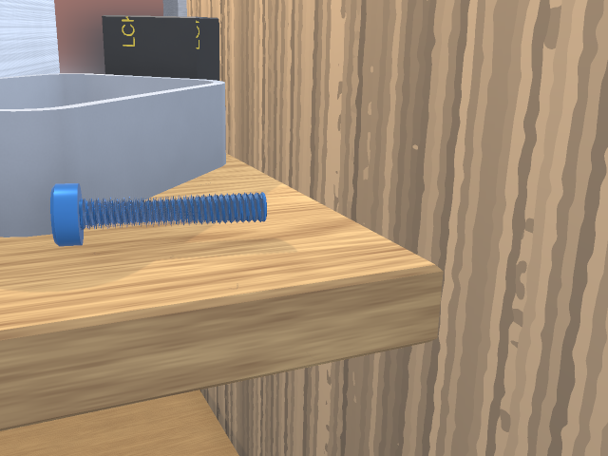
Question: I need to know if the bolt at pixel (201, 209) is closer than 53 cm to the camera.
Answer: Yes

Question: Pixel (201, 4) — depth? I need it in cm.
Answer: About 103.5 cm

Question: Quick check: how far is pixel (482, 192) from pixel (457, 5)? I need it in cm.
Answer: About 13.8 cm

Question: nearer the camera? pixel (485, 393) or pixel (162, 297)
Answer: Pixel (162, 297)

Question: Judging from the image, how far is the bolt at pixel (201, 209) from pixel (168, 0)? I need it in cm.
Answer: About 259.7 cm

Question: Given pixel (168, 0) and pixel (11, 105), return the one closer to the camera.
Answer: Pixel (11, 105)

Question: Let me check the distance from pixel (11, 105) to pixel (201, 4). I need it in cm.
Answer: About 70.7 cm

